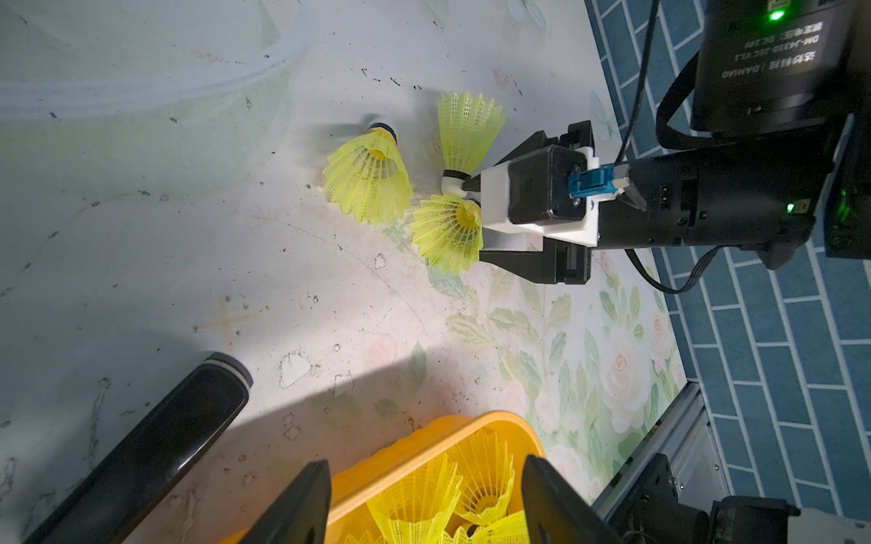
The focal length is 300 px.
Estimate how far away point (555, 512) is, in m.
0.07
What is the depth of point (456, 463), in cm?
21.7
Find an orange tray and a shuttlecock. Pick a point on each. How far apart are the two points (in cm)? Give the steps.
Orange tray: pixel (364, 488), depth ≈ 15.1 cm
Shuttlecock: pixel (367, 174), depth ≈ 23.1 cm
Offset across the image ≈ 17.4 cm
Depth offset = 23.1 − 15.1 = 8.0 cm
Distance = √(offset across the image² + depth offset²) = √(17.4² + 8.0²) = 19.2 cm
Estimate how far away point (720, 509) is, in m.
0.33
